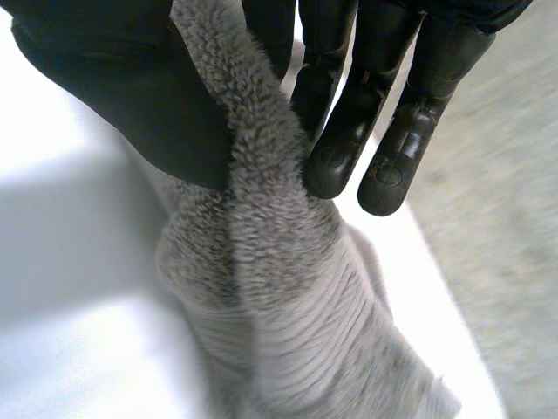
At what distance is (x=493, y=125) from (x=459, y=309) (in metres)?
0.34

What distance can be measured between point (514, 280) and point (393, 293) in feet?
0.73

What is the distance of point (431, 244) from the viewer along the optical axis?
646 mm

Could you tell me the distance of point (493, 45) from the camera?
56.0cm

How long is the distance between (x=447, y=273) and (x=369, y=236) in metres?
0.20

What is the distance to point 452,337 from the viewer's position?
0.63m

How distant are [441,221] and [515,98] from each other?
23.4 cm

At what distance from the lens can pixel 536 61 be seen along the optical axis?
534mm

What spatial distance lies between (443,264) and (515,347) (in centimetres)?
18.1

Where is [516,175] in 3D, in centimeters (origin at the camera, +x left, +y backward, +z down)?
(-39.9, -56.5, -5.3)

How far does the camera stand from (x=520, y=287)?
22.90 inches

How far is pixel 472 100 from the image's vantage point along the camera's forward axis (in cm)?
58.5

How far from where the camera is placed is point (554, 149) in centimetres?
53.6

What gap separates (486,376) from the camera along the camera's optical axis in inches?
24.65

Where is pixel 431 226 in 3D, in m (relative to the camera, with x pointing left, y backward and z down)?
(-0.292, -0.644, 0.037)

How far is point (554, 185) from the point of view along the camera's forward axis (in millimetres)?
540

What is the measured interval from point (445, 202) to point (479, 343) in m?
0.26

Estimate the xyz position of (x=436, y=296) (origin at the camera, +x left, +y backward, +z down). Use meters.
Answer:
(-0.305, -0.649, 0.170)
